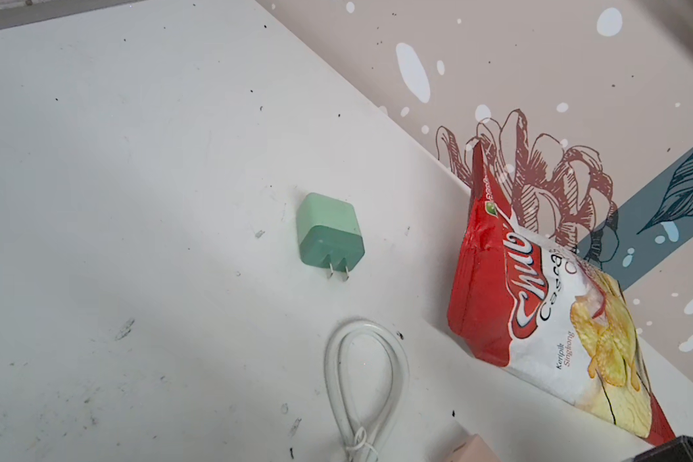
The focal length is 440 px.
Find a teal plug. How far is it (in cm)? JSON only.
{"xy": [330, 240], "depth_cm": 30.4}
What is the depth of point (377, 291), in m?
0.337
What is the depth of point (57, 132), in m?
0.264
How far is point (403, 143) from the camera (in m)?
0.497
